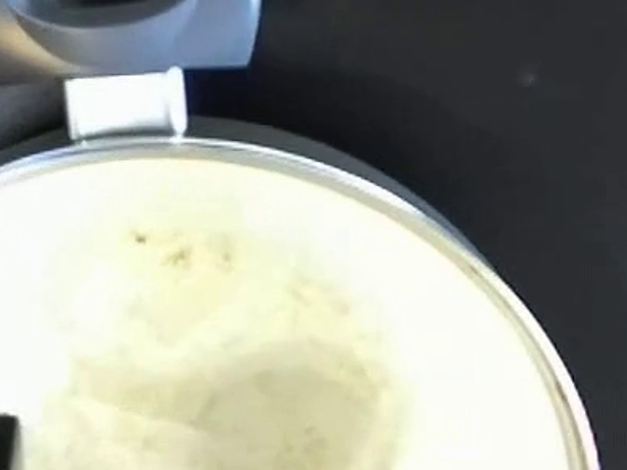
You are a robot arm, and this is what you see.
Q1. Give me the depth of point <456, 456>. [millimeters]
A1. 446

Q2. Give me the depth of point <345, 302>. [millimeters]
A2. 428

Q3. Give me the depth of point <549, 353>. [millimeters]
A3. 353

